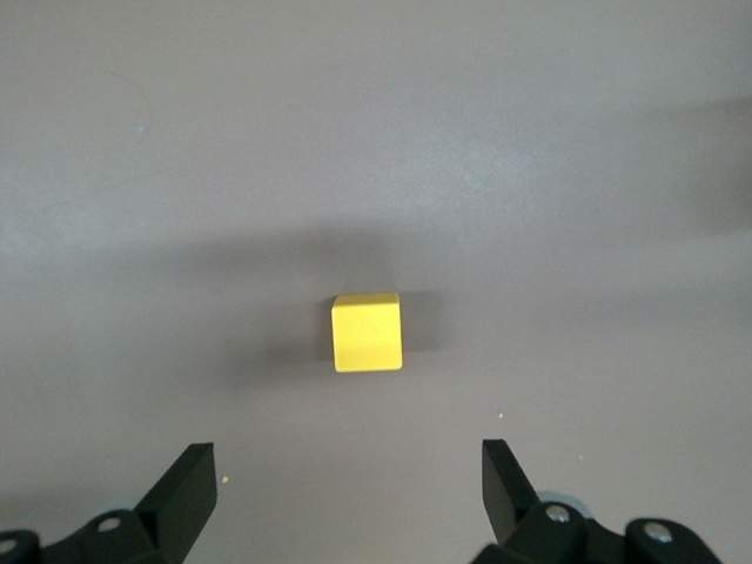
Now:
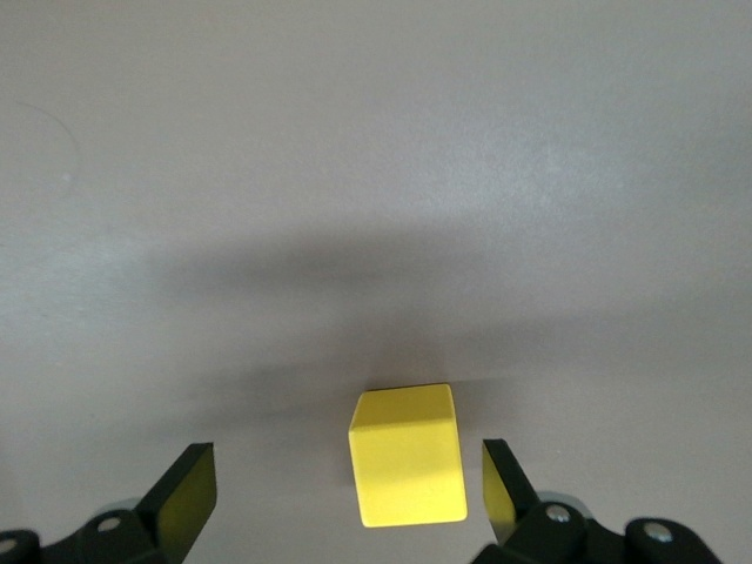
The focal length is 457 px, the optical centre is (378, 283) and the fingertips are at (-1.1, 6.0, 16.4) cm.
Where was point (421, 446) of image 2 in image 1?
[376, 319]
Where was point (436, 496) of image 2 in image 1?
[384, 351]
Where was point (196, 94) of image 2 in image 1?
[240, 79]
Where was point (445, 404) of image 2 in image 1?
[393, 297]
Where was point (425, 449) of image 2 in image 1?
[379, 322]
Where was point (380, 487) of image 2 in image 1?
[349, 346]
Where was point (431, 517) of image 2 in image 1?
[380, 365]
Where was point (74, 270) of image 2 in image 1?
[139, 196]
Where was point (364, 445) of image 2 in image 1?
[340, 317]
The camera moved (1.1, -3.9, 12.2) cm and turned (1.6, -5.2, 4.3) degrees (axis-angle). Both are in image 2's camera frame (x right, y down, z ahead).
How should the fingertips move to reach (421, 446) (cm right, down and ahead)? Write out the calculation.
Same point in image 1: (376, 319)
Lens distortion: small
Without the rotation = (376, 319) rotated by (-1.6, 5.2, -4.3) degrees = (421, 331)
Shift in y = 331 - 446 = -115 px
Pixels from centre = 331 - 283 = 48 px
Depth = (focal length * move down - pixels from centre * move ahead) / shift = (457 * (-3.9) - 48 * 12.2) / (-115) = (-1782.3 - 585.6) / (-115) = -2367.9 / (-115) = 20.6 cm
Right of the camera = (x - centre x) * depth / focal length = (421 - 378) * 20.6 / 457 = 1.9 cm
Down from the camera = (y - centre y) * depth / focal length = (446 - 283) * 20.6 / 457 = 7.3 cm
From the fingertips = (right, down, depth) - fingertips = (1.9, 7.3, 20.6) - (-1.1, 6.0, 16.4) = (3.0, 1.3, 4.2) cm
Would closing now pinch that exact spot? no
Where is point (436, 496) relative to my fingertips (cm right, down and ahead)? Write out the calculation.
Same point in image 1: (384, 351)
Lens distortion: small
Without the rotation = (384, 351) rotated by (-1.6, 5.2, -4.3) degrees = (431, 362)
Shift in y = 362 - 496 = -134 px
Pixels from centre = 362 - 283 = 79 px
Depth = (focal length * move down - pixels from centre * move ahead) / shift = (457 * (-3.9) - 79 * 12.2) / (-134) = (-1782.3 - 963.8) / (-134) = -2746.1 / (-134) = 20.5 cm
Right of the camera = (x - centre x) * depth / focal length = (436 - 378) * 20.5 / 457 = 2.6 cm
Down from the camera = (y - centre y) * depth / focal length = (496 - 283) * 20.5 / 457 = 9.6 cm
From the fingertips = (right, down, depth) - fingertips = (2.6, 9.6, 20.5) - (-1.1, 6.0, 16.4) = (3.7, 3.6, 4.1) cm
Would closing now pinch that exact spot? no
